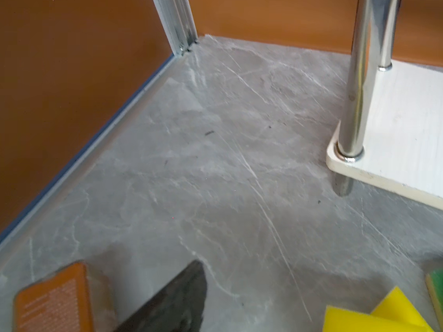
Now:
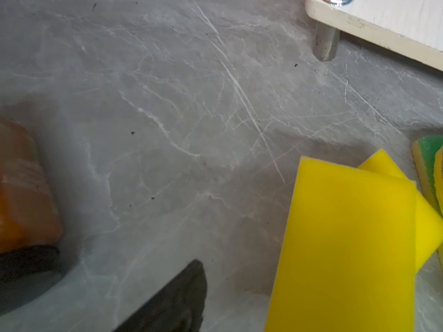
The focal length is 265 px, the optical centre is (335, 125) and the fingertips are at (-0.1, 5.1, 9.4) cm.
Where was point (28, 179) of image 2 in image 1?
[108, 328]
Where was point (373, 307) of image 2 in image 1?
out of view
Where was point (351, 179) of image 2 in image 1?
[372, 329]
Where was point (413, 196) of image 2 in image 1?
out of view
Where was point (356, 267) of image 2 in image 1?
out of view
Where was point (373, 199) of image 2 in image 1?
out of view
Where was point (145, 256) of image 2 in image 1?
out of view
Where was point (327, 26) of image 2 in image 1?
[344, 175]
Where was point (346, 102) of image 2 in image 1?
[363, 235]
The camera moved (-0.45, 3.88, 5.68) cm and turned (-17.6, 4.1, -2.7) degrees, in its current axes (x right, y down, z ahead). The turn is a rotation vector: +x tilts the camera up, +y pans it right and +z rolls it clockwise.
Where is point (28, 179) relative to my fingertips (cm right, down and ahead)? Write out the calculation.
In image 1: (108, 328)
Lens distortion: small
With the camera's turn undone = (108, 328) rotated by (17.6, -4.1, 2.7) degrees = (107, 219)
Shift in x = 107 - 28 = 79 px
Pixels from centre = 107 - 335 = -228 px
Depth = (focal length * move right - pixels from centre * move ahead) / shift = (265 * (-0.45) - (-228) * 5.68) / 79 = (-119.25 - (-1295.04)) / 79 = 1175.79 / 79 = 14.9 cm
Right of the camera: about -17.4 cm
Down from the camera: about 2.9 cm
Offset = (right, down, depth) - fingertips = (-17.4, 2.9, 14.9) - (-0.1, 5.1, 9.4) = (-17.3, -2.2, 5.5) cm
If I closed now, would that point be between the fingertips? no
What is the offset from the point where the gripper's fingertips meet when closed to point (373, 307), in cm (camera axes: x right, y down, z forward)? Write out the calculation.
In image 1: out of view, so can't triangulate
Depth by eye: about 13.1 cm
Right of the camera: about 1.9 cm
Down from the camera: about 8.4 cm
Offset = (right, down, depth) - fingertips = (1.9, 8.4, 13.1) - (-0.1, 5.1, 9.4) = (2.0, 3.3, 3.7) cm
If I closed now, would that point be between the fingertips? no
